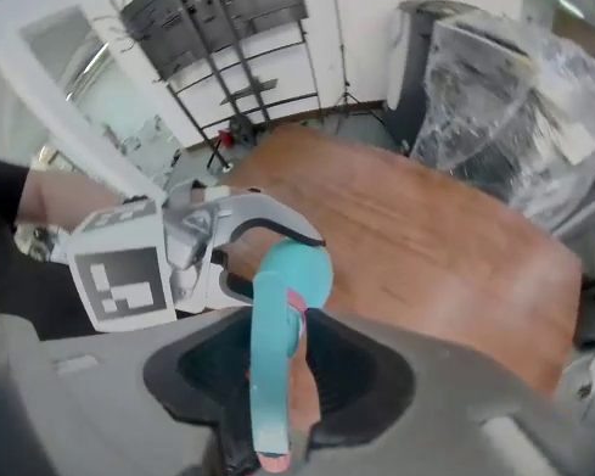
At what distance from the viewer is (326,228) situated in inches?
14.75

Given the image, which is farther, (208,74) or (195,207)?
(208,74)

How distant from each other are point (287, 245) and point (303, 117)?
1659 millimetres

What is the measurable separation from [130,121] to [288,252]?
182.31 inches

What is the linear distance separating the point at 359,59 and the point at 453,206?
136.3 centimetres

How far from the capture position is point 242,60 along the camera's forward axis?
2.563ft

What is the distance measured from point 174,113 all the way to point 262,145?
1.714 m

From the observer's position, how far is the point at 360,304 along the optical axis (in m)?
0.304

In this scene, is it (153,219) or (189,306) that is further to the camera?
(189,306)

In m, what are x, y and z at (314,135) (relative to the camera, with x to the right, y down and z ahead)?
(0.054, -0.300, 0.494)

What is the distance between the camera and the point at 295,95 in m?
1.205

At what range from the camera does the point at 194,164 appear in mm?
1828

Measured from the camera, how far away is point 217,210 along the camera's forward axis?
13.0cm

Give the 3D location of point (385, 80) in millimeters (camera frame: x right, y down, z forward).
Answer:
(731, -1218, 1097)

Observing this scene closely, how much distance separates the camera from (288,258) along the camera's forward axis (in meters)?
0.160

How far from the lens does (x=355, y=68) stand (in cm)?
101.3

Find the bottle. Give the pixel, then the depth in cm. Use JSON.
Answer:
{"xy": [298, 268], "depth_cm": 15.5}

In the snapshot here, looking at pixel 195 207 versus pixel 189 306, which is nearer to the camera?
pixel 195 207
